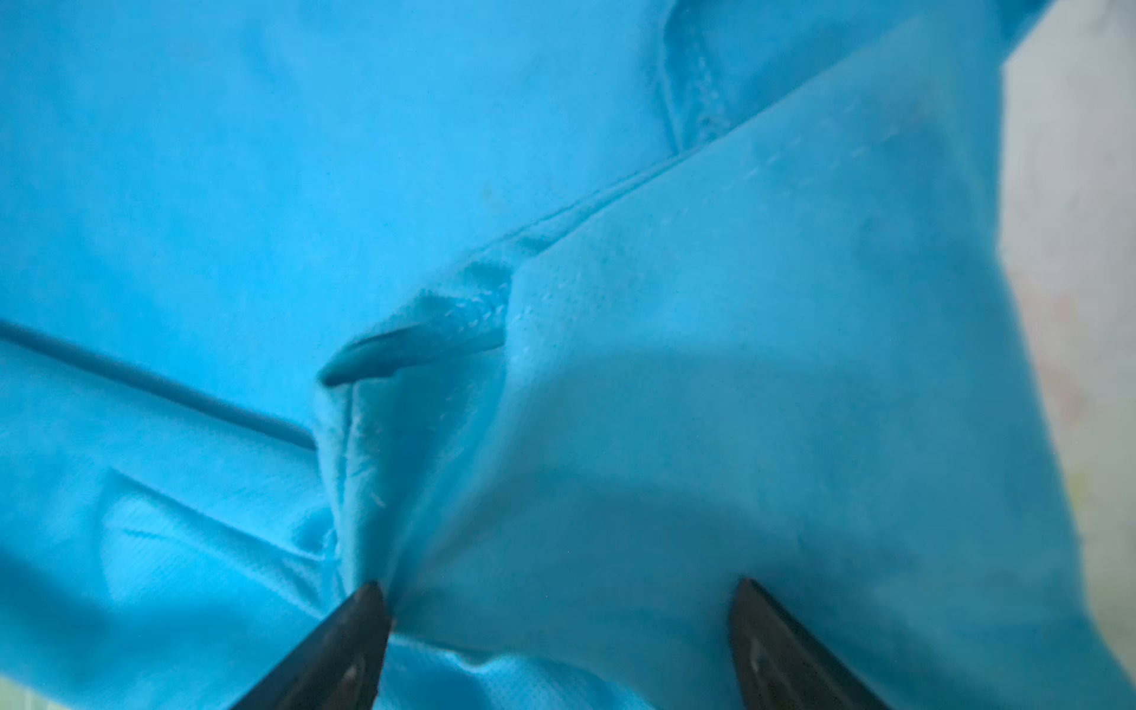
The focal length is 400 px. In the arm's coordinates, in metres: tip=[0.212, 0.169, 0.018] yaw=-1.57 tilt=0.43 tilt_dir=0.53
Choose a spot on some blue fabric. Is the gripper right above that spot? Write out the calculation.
Blue fabric: pixel (712, 383)
Spot straight below the gripper: (557, 589)
Offset right in the image ≈ 0.036 m
Offset up in the image ≈ 0.048 m
Image right, in the arm's axes = (cos(yaw), sin(yaw)) = (cos(-1.57), sin(-1.57)) = (0.001, -1.000)
Image up, in the arm's axes = (-sin(yaw), cos(yaw)) = (1.000, 0.001)
Move = offset right × image right + offset up × image up = 0.036 × (0.001, -1.000) + 0.048 × (1.000, 0.001) = (0.048, -0.036) m
New position = tip + move = (0.212, 0.169) + (0.048, -0.036) = (0.260, 0.133) m
Length of the move = √(0.048² + (-0.036)²) = 0.060 m
Lined up (within 0.02 m)? 0.060 ≥ 0.02, so no
